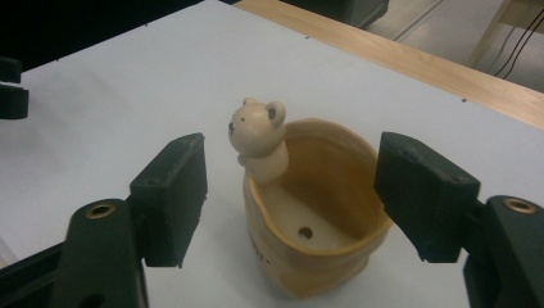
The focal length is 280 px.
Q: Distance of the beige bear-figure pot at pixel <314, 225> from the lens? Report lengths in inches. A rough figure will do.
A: The depth is 7 in.
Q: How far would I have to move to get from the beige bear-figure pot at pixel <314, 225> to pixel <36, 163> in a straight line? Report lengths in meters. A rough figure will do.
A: I'd say 0.24 m.
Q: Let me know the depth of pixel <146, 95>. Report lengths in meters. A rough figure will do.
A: Close to 0.29 m.
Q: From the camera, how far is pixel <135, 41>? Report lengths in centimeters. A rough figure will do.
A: About 37 cm from the camera.
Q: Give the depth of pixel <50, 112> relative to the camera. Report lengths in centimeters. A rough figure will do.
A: Approximately 28 cm.
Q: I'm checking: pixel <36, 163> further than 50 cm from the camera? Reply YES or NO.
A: NO
